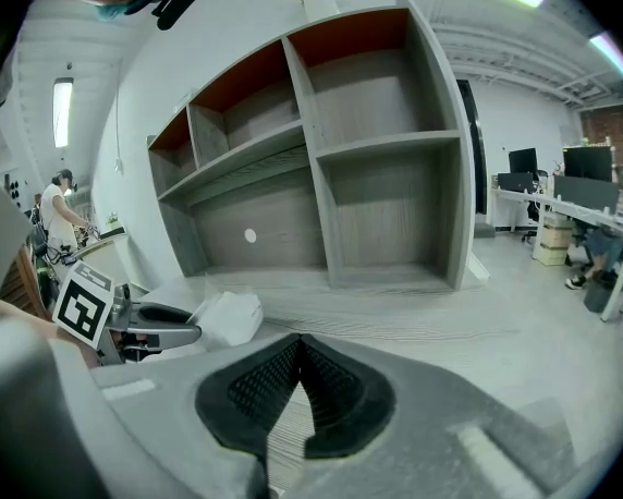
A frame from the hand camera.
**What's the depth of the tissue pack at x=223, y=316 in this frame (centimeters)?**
22.7 cm from the camera.

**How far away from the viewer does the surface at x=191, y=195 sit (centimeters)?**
The camera is 55.1 cm from the surface at x=191, y=195.

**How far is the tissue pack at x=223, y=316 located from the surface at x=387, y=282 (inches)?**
Approximately 12.7 in.

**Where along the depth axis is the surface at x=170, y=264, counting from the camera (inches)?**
Somewhere near 33.9 in.

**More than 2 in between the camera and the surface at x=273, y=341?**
yes

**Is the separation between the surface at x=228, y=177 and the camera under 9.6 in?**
no

